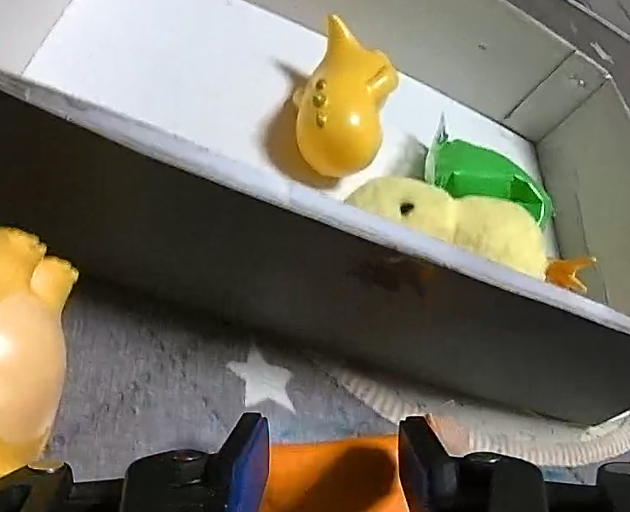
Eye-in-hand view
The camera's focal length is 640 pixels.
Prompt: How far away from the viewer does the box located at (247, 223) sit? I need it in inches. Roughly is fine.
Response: Estimated at 6 in.

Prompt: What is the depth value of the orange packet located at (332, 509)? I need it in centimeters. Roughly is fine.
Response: Roughly 16 cm.

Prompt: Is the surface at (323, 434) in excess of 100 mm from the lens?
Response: Yep

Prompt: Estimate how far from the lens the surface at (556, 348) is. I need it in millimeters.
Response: It's 203 mm away.

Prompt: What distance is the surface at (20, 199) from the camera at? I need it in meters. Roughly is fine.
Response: 0.16 m from the camera.

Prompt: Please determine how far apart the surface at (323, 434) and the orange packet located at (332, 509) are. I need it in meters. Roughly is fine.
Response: Roughly 0.04 m in a straight line.

